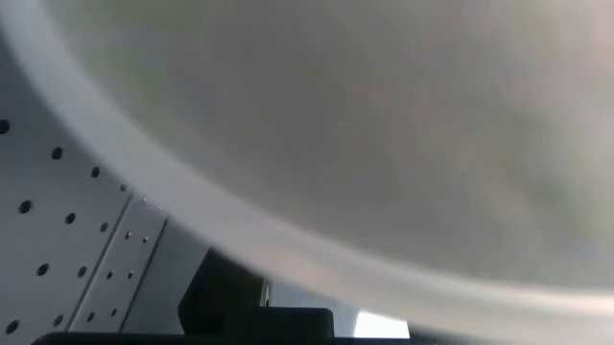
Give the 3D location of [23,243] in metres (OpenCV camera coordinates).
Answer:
(-0.116, 0.027, 0.126)

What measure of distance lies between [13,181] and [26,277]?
4.4cm

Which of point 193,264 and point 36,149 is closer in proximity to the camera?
point 36,149

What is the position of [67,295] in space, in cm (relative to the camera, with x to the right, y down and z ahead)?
(-12.0, 6.0, 15.5)

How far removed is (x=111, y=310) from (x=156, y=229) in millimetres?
56

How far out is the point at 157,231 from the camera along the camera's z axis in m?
0.223

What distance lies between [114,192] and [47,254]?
43 millimetres

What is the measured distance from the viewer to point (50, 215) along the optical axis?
13.4cm

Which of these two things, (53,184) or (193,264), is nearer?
(53,184)

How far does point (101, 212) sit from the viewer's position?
0.539ft

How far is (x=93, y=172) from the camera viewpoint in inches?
6.02

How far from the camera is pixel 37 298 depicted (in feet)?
0.457

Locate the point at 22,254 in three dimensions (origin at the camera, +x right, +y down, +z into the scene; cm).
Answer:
(-11.7, 3.2, 12.7)

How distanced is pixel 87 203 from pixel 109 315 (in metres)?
0.085

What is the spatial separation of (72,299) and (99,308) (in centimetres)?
2.5

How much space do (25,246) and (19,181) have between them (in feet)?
0.096

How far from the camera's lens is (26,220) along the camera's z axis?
12.4cm

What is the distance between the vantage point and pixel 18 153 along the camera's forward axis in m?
0.117

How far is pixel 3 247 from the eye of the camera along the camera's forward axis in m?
0.119

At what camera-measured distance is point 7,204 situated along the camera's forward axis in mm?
116
